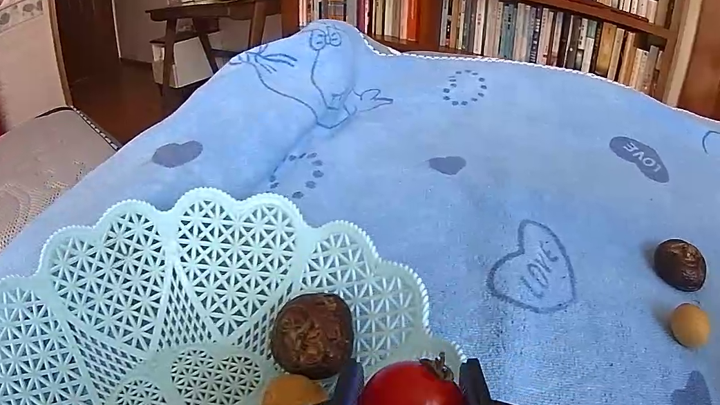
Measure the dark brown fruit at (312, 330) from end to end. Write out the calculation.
Actual span ≈ 3.7 cm
Edges: (312, 294), (312, 378)
Span in pixels = 378 - 294 = 84 px
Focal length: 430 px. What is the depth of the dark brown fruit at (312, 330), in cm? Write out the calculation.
Distance from the camera = focal length × actual span / span in pixels = 430 × 3.7 / 84 = 18.9 cm
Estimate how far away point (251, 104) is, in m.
0.30
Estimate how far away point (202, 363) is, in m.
0.19
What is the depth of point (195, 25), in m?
2.36
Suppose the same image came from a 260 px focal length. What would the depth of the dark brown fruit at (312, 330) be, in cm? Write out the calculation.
Distance from the camera = focal length × actual span / span in pixels = 260 × 3.7 / 84 = 11.5 cm
